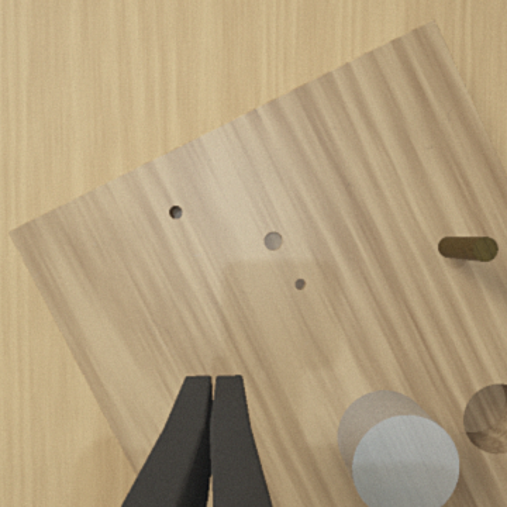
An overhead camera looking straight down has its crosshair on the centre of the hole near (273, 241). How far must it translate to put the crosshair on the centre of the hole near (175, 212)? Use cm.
4.0 centimeters

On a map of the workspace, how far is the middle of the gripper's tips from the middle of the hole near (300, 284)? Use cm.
4.2 centimeters

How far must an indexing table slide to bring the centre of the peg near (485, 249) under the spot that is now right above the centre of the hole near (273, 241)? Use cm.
6.9 centimeters

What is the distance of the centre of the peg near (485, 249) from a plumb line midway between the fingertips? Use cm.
9.9 centimeters

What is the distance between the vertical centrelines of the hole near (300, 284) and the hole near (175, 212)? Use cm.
5.6 centimeters

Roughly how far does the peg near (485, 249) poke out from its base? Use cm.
2.6 centimeters

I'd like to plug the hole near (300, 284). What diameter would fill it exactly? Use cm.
0.4 centimeters

